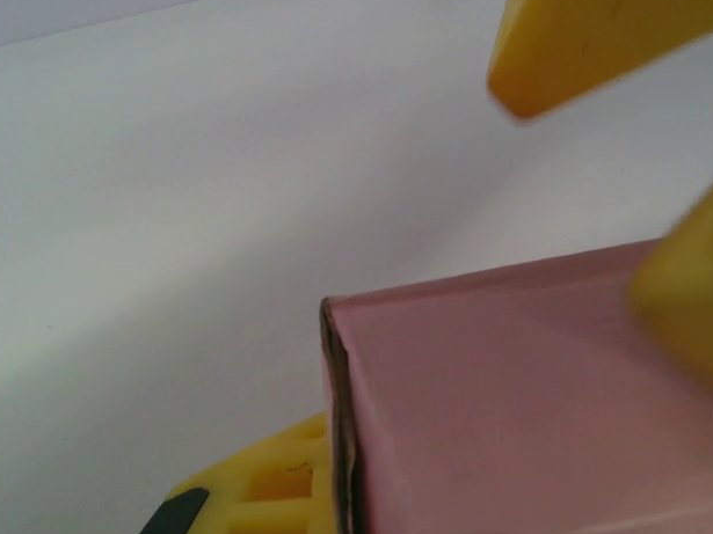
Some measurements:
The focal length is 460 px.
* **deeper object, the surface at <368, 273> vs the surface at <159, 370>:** surface at <368, 273>
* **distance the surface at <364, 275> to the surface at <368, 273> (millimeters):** 2
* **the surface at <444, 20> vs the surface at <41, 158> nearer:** surface at <41, 158>
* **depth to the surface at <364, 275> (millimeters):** 201
